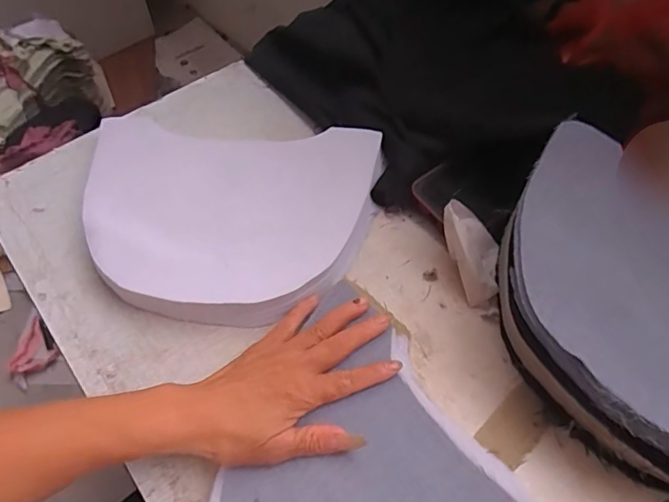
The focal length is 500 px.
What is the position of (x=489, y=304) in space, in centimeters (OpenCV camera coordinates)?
(13.1, 4.6, 42.2)

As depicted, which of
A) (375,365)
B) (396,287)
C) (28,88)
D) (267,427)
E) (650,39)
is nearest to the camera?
(267,427)

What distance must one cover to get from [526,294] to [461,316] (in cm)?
8.6

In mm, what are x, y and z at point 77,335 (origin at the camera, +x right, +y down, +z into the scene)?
(-214, 70, 415)

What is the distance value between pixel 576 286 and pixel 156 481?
33.1 centimetres

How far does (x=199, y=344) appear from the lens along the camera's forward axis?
411 mm

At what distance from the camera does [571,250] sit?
374 millimetres

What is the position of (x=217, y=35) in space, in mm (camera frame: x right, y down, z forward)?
(-313, -576, 1329)

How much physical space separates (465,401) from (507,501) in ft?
0.255

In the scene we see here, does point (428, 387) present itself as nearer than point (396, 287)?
Yes

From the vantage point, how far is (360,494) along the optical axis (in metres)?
0.329

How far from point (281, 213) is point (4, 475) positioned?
0.910 feet

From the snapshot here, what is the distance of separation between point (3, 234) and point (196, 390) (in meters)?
0.275

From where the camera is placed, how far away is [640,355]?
0.332 meters

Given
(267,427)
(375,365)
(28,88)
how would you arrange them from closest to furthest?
(267,427), (375,365), (28,88)

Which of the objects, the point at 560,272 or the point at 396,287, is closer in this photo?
the point at 560,272

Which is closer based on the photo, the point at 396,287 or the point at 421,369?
the point at 421,369

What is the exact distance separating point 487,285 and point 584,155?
0.134 metres

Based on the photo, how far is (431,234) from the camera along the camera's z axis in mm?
471

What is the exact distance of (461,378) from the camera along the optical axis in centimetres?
39.7

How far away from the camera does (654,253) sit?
1.248 feet

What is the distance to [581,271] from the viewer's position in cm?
36.7

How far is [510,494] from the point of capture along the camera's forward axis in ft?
1.077
